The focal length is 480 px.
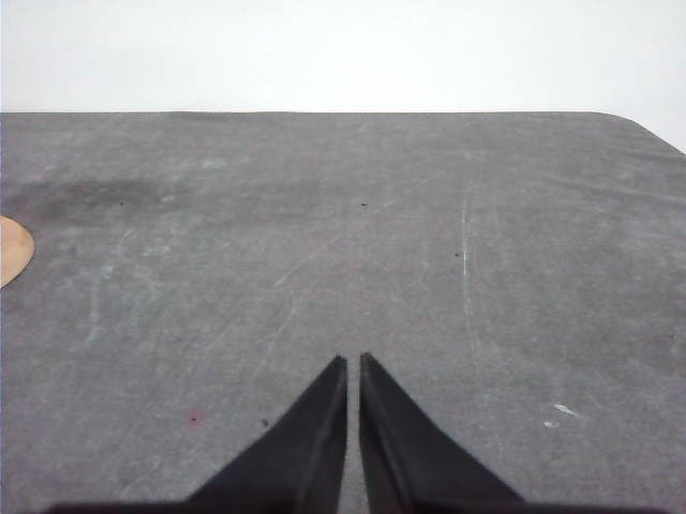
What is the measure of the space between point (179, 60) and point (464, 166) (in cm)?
41.3

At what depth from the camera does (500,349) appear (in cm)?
29.3

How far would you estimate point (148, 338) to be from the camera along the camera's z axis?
29.9cm

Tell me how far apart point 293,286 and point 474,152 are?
1.049 feet

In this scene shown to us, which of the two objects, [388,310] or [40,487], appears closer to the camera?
[40,487]

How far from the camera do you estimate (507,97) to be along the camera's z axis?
27.01 inches

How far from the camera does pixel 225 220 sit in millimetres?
426

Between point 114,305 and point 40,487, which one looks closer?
point 40,487

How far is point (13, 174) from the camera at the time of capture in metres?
0.509

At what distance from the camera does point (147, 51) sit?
65.2 cm

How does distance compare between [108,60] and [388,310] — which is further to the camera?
[108,60]

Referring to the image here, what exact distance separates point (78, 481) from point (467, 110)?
0.635 metres

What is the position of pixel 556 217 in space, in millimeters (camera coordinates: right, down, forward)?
(181, -34, 432)

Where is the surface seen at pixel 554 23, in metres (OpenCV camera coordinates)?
(0.263, -0.304, 0.635)

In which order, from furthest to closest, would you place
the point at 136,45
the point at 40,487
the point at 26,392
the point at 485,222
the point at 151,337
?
the point at 136,45 > the point at 485,222 > the point at 151,337 > the point at 26,392 > the point at 40,487

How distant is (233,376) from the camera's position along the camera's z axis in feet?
0.897

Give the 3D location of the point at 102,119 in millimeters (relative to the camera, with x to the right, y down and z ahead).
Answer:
(-339, -185, 661)

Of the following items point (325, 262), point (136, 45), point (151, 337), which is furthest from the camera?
point (136, 45)

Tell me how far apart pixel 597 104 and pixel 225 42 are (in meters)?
0.521

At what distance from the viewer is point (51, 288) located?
1.119 ft

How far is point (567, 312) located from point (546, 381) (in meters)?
0.070

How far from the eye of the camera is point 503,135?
24.11 inches

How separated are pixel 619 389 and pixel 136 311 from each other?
295mm
